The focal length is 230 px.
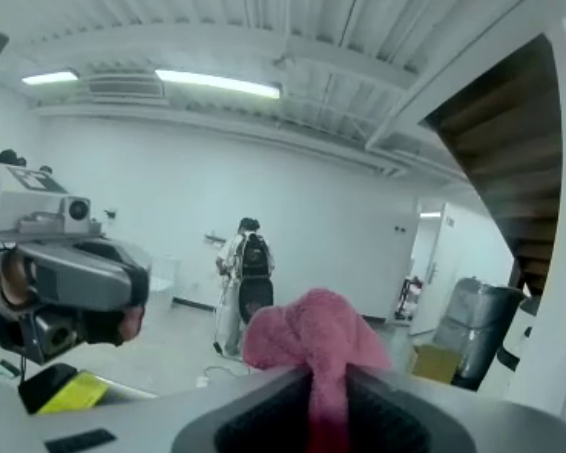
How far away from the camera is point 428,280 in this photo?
2873 millimetres

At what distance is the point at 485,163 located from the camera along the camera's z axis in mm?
1651

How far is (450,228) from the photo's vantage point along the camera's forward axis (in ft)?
9.502

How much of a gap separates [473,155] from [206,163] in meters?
3.262

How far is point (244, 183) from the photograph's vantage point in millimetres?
3290

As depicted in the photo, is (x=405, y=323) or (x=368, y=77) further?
(x=405, y=323)

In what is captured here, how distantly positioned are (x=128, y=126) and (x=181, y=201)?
1.551 meters

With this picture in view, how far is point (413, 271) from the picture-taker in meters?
3.313

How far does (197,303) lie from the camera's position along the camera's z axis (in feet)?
10.620

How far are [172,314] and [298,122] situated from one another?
3.077 meters

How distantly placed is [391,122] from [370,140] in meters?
0.472

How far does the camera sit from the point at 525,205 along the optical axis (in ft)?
4.688

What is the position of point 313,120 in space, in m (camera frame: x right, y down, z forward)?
(0.377, -1.432, 3.008)

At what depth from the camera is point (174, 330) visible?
2.504 m

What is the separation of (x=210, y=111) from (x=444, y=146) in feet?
10.111

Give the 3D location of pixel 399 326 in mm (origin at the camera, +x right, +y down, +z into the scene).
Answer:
(1879, 1627, 3243)

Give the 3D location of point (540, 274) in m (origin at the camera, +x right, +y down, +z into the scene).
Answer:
(2.748, 0.438, 1.534)

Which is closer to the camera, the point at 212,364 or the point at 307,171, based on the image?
the point at 212,364

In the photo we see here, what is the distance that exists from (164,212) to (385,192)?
10.661 feet

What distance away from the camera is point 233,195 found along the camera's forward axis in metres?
3.285

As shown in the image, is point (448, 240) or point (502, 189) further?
point (448, 240)
